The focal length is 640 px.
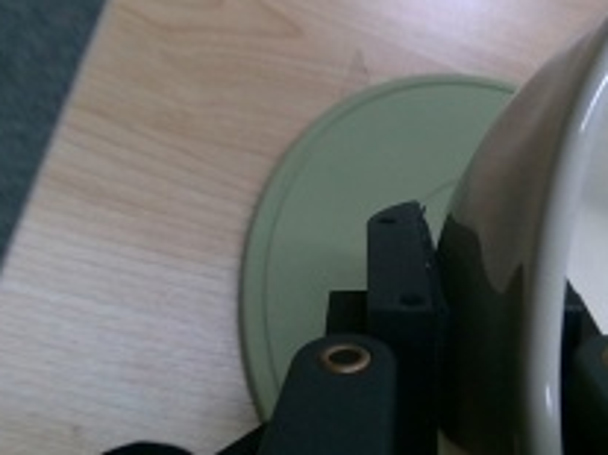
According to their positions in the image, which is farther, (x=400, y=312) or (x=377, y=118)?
(x=377, y=118)

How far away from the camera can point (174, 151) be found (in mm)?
174

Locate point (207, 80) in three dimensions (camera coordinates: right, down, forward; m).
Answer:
(-0.027, -0.042, 0.186)

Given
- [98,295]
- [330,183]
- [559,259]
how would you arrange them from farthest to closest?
[330,183], [98,295], [559,259]

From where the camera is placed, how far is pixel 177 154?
17.4cm

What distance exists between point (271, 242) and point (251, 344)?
0.027 meters

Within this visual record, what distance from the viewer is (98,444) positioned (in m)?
0.142

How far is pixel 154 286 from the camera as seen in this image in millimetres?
158

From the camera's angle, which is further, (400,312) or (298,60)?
(298,60)

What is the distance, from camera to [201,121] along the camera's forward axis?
0.588 feet

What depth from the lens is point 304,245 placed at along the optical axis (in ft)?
0.547

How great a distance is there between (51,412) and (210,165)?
0.229 feet

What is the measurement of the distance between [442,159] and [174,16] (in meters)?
0.089

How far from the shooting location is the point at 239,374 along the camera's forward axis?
0.154 metres

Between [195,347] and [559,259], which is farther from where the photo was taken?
[195,347]

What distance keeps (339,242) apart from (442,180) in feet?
0.130

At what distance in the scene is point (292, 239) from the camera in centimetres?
16.7

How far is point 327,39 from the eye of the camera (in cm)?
20.3

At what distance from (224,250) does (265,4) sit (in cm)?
8.5

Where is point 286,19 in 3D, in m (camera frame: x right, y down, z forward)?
(-0.005, -0.065, 0.202)

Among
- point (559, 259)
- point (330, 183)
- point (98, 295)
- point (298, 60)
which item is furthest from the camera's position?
point (298, 60)

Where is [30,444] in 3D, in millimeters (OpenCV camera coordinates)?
(-55, 45, 139)

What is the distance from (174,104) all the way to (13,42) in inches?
34.31
